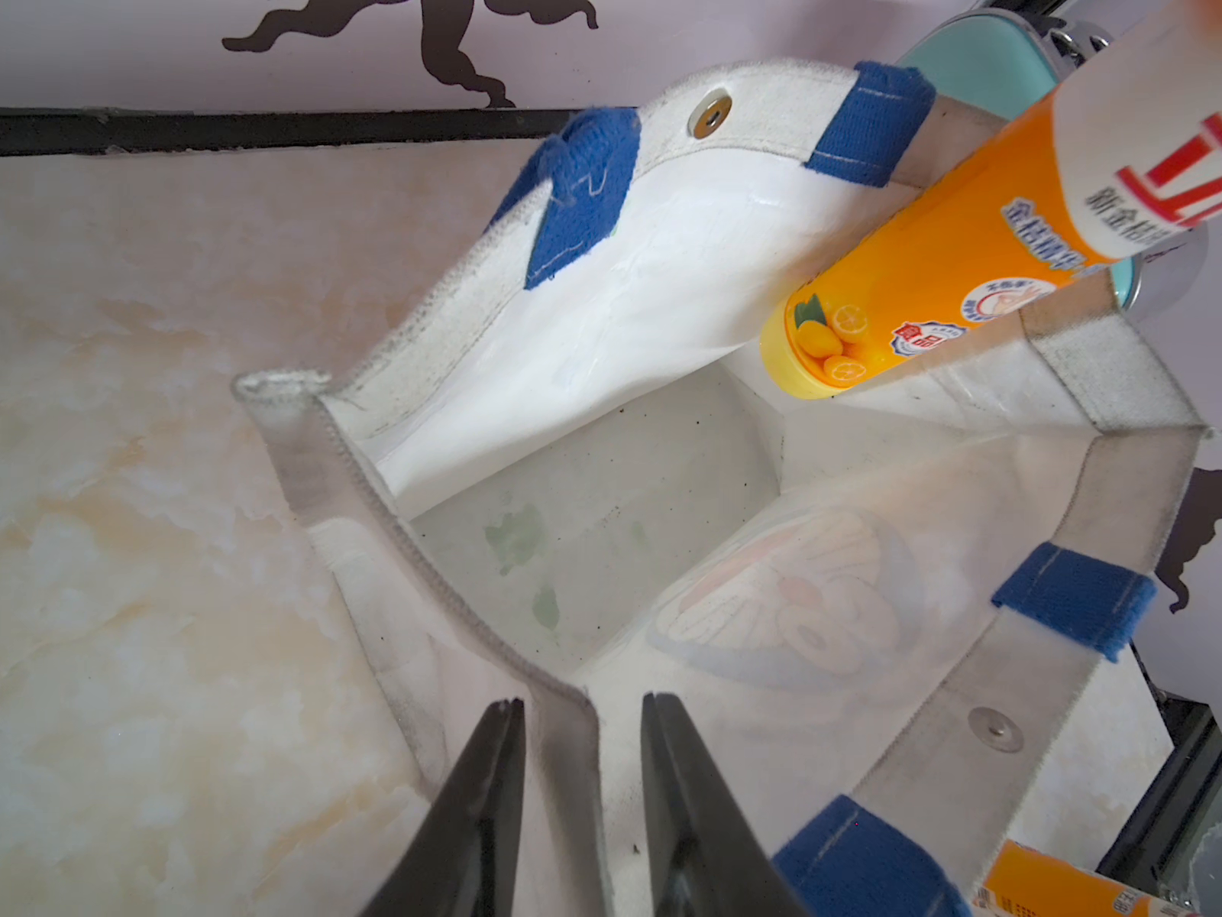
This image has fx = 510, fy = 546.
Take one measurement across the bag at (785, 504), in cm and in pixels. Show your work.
Real size ≈ 37.8 cm
Opposite edges: (416, 760), (1106, 282)
Apparent size = √((1106 − 416)² + (760 − 282)²) = 839 px
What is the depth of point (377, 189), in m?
0.349
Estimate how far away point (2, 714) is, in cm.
22.5
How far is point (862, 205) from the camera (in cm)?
21.5
